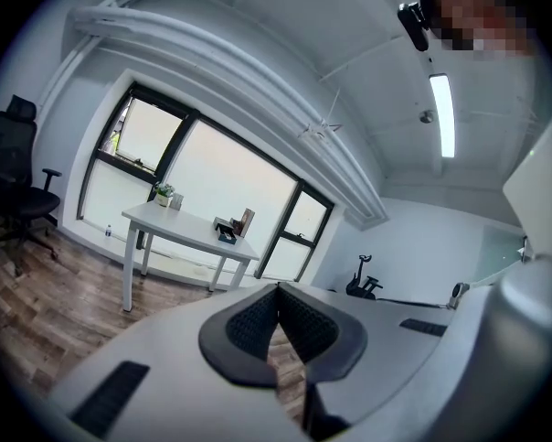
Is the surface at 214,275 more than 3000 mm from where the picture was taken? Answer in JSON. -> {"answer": false}
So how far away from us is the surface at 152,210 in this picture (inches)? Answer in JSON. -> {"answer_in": 29.7}
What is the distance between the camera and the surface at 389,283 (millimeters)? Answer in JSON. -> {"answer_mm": 2084}
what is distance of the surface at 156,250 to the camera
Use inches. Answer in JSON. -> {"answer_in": 53.0}
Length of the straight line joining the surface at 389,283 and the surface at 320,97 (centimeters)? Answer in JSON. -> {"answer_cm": 334.4}
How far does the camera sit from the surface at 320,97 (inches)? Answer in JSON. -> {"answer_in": 56.0}
